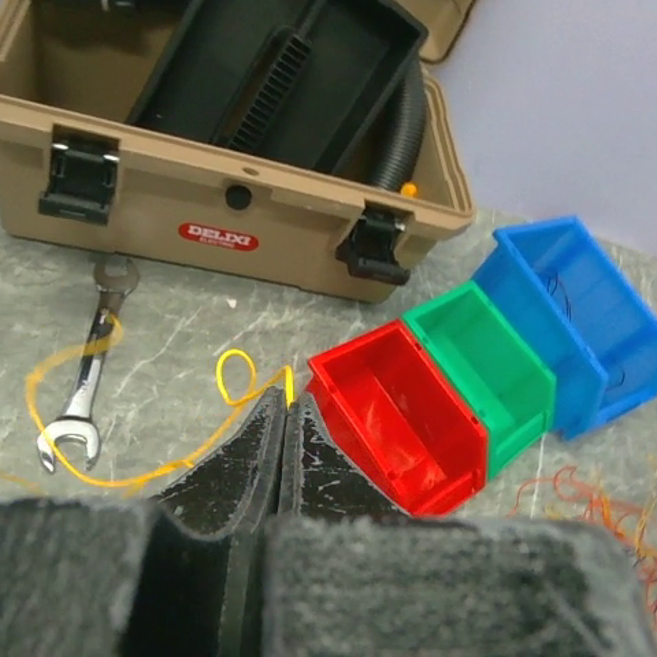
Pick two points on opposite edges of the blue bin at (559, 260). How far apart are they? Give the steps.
Real size ~ 24.5 cm
Edge pixels: (528, 225), (628, 411)
Size in the image = sqrt((628 - 528)**2 + (411 - 225)**2) = 211 px
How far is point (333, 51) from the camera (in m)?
0.588
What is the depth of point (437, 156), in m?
0.623
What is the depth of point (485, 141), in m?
0.806
